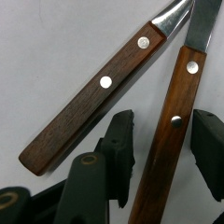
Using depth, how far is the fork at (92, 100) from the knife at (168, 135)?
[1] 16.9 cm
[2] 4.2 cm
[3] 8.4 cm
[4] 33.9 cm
2
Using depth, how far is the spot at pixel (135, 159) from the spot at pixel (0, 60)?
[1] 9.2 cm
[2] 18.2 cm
1
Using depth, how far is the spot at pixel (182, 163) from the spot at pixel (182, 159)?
0.2 cm.
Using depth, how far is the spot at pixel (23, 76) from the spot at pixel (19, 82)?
0.4 cm.
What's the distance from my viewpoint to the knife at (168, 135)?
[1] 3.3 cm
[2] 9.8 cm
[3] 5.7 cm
2
